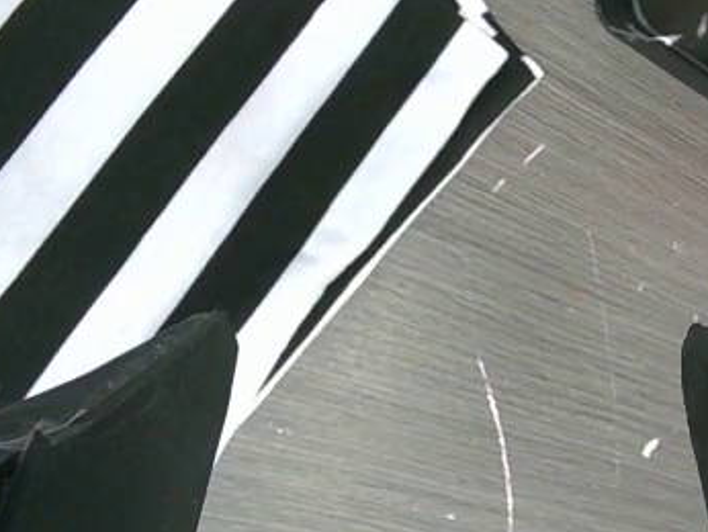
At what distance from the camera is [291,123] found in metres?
0.23

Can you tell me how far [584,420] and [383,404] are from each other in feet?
0.28

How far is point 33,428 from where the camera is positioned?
96 mm

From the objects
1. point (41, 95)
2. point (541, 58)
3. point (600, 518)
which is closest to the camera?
point (41, 95)

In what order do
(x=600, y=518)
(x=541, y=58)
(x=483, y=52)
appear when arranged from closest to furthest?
(x=483, y=52), (x=541, y=58), (x=600, y=518)

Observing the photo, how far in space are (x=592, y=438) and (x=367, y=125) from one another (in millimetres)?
159

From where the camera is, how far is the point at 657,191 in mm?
295

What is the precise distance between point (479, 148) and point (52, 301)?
0.449 ft

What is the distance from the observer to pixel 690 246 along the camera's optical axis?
306mm

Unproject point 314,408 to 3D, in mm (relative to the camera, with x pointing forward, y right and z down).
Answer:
(266, -12, 46)

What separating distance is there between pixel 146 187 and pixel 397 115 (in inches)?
2.88

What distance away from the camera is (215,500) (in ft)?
0.86

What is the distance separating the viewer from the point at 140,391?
0.11 meters

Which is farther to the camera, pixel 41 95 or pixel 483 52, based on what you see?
pixel 483 52

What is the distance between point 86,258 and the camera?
224 mm

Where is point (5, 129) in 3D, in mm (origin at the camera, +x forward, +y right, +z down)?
(212, -86, -34)

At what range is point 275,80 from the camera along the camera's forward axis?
9.05 inches

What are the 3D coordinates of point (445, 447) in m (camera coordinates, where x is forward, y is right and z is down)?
(0.286, 0.033, 0.064)

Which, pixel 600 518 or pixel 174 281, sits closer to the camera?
pixel 174 281

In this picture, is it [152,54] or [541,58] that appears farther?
[541,58]

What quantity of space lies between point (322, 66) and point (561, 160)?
96mm

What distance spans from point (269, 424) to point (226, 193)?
0.253 ft

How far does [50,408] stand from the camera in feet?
0.34
